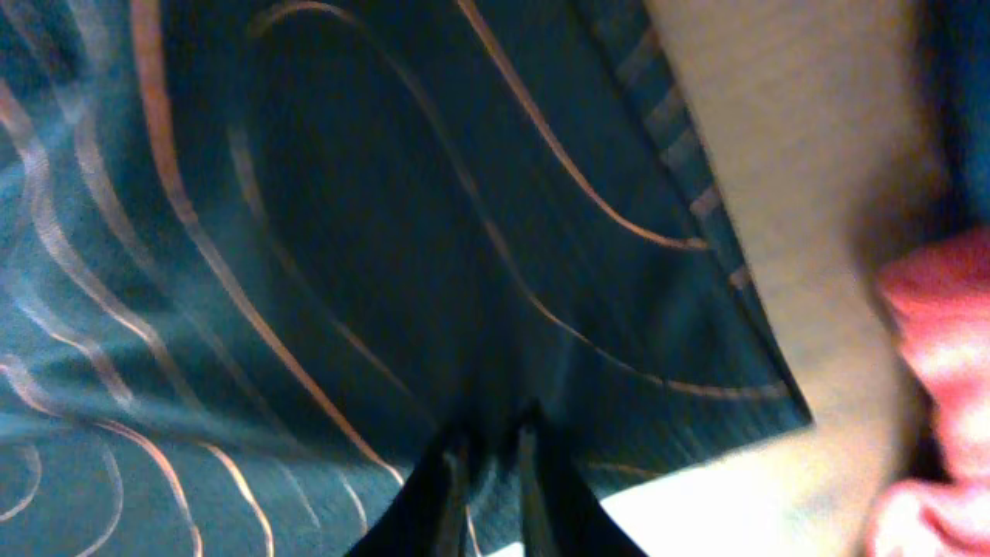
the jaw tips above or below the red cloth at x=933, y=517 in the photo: above
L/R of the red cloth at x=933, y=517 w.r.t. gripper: right
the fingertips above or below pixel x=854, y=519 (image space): above
